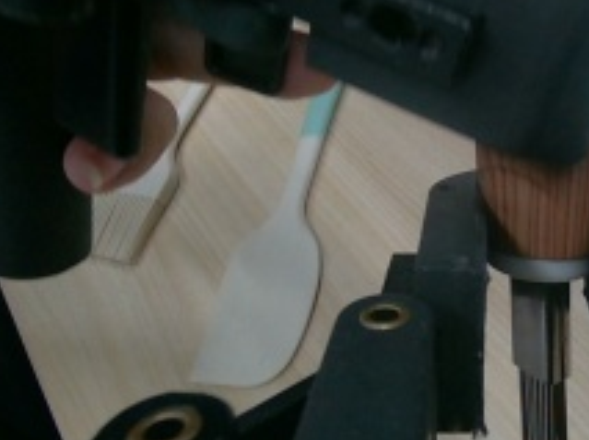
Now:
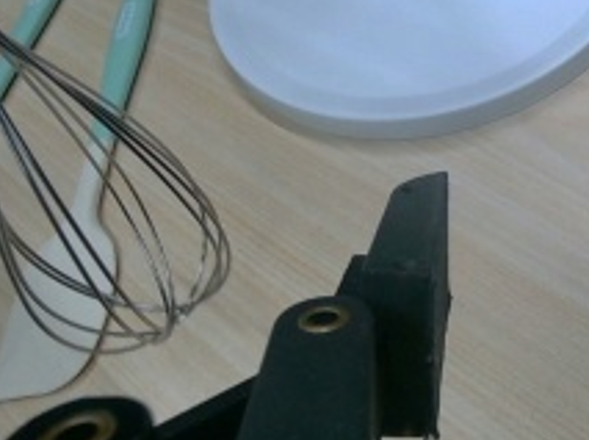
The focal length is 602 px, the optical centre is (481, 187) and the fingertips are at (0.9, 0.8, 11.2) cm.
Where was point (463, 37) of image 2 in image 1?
out of view
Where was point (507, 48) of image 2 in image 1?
out of view
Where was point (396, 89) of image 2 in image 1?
out of view
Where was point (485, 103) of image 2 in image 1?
out of view
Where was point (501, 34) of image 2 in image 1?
out of view
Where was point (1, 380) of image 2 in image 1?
[204, 363]
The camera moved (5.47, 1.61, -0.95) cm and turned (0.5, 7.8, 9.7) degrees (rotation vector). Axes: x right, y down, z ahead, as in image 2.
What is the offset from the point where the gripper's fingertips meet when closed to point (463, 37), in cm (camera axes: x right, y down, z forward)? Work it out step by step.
Same point in image 1: out of view, so can't triangulate
Depth ≈ 24.6 cm
Right of the camera = (x − centre x) × depth ÷ focal length = (463 − 481) × 24.6 ÷ 602 = -0.7 cm
Down from the camera = (y − centre y) × depth ÷ focal length = (37 − 187) × 24.6 ÷ 602 = -6.1 cm
Offset = (right, down, depth) − fingertips = (-0.7, -6.1, 24.6) − (0.9, 0.8, 11.2) = (-1.6, -6.9, 13.4) cm
Is that point where the fingertips would close? no
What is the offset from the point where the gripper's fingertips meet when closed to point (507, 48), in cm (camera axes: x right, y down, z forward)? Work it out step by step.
Same point in image 1: out of view, so can't triangulate
Depth ≈ 23.9 cm
Right of the camera = (x − centre x) × depth ÷ focal length = (507 − 481) × 23.9 ÷ 602 = 1.0 cm
Down from the camera = (y − centre y) × depth ÷ focal length = (48 − 187) × 23.9 ÷ 602 = -5.5 cm
Offset = (right, down, depth) − fingertips = (1.0, -5.5, 23.9) − (0.9, 0.8, 11.2) = (0.1, -6.3, 12.7) cm
Is that point where the fingertips would close? no
